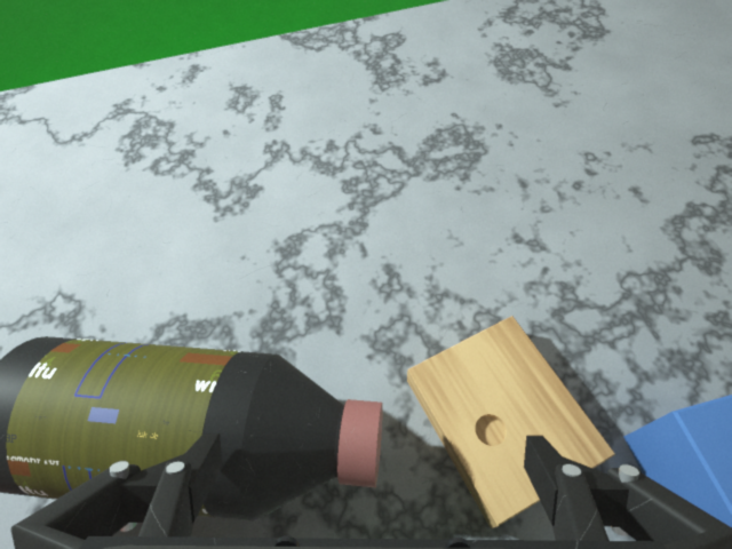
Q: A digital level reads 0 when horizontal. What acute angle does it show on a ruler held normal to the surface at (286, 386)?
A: 46°
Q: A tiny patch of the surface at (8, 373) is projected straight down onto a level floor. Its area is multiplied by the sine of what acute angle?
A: 77°
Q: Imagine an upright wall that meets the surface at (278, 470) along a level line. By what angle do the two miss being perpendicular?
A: 49°
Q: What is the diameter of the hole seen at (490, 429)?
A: 0.5 inches
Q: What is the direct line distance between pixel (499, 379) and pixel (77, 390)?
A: 6.3 inches
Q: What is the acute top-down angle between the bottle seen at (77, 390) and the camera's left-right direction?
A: 6°
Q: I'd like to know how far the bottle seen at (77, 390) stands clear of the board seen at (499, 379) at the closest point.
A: 0.8 inches
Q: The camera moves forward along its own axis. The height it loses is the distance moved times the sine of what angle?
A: 60°
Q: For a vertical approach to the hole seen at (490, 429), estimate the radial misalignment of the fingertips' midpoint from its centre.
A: 1.9 inches
